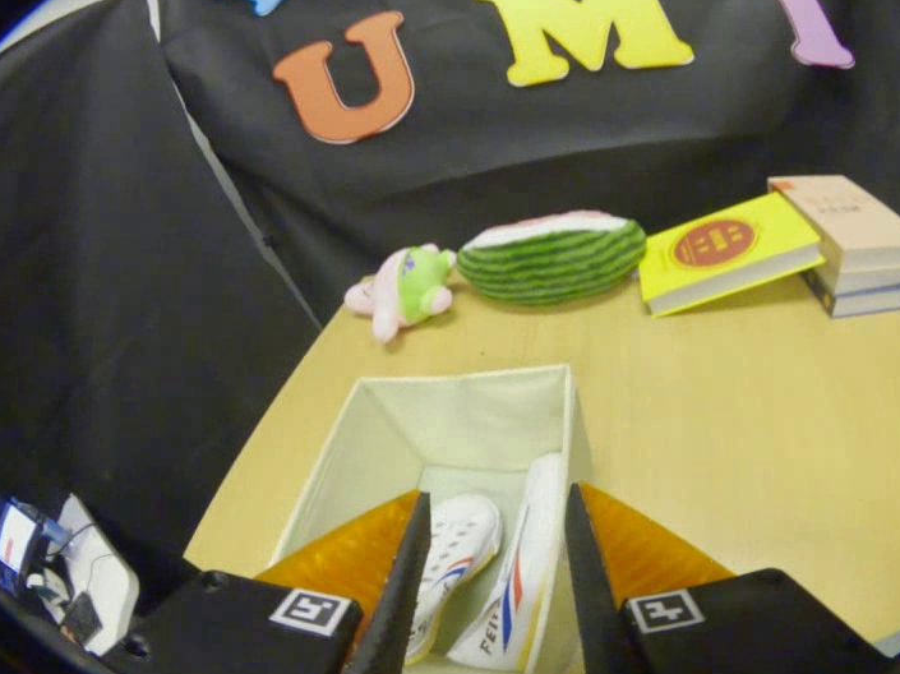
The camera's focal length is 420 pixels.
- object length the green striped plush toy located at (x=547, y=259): 11.8 inches.
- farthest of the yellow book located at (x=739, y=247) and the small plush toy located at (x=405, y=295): The small plush toy.
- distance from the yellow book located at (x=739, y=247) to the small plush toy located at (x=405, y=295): 21.3 inches.
